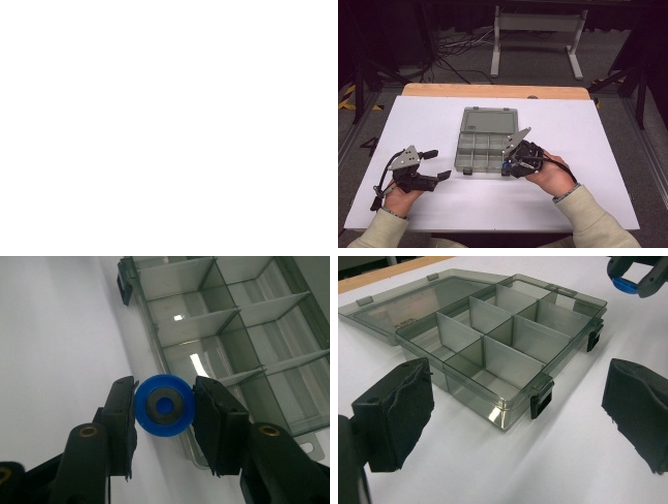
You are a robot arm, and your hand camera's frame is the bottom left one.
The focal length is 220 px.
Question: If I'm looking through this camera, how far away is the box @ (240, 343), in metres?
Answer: about 0.179 m

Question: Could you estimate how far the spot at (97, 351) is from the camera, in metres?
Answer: about 0.189 m

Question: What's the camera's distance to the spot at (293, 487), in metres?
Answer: about 0.051 m

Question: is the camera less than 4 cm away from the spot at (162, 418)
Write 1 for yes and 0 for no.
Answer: 0

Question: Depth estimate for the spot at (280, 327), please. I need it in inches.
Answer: about 8.7 in

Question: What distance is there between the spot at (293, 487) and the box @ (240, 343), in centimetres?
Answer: about 14.2 cm

